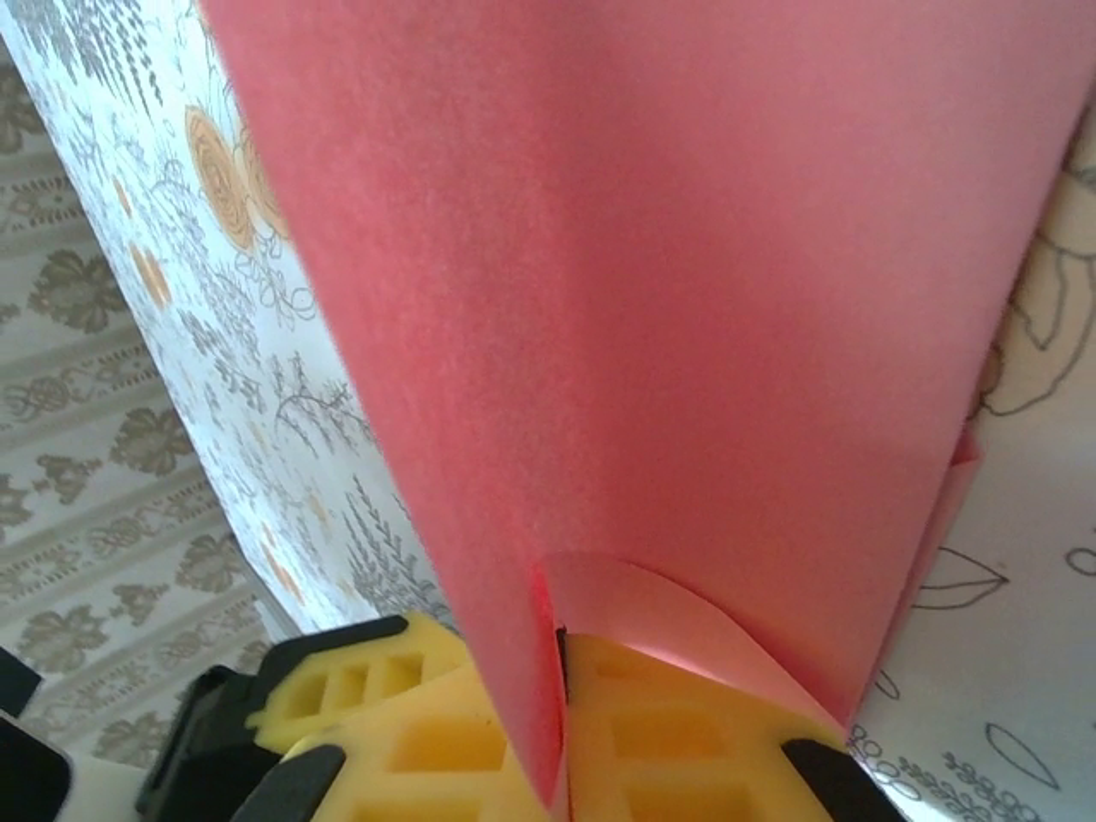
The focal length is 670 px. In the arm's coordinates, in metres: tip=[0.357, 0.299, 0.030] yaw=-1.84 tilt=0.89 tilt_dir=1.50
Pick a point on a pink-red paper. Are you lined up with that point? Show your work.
Pink-red paper: pixel (660, 266)
Spot straight below the gripper: (606, 631)
Gap right in the picture ~ -0.001 m
Gap up in the picture ~ 0.054 m
Picture right, in the arm's axes = (cos(yaw), sin(yaw)) = (cos(-1.84), sin(-1.84)) = (-0.266, -0.964)
Picture up, in the arm's axes = (-sin(yaw), cos(yaw)) = (0.964, -0.266)
Move = gap right * picture right + gap up * picture up = -0.001 * (-0.266, -0.964) + 0.054 * (0.964, -0.266) = (0.052, -0.013) m
Target = tip + move = (0.357, 0.299) + (0.052, -0.013) = (0.409, 0.286) m
Length of the move = sqrt(0.052**2 + (-0.013)**2) = 0.054 m
Lined up (within 0.02 m)? 0.054 >= 0.02, so no
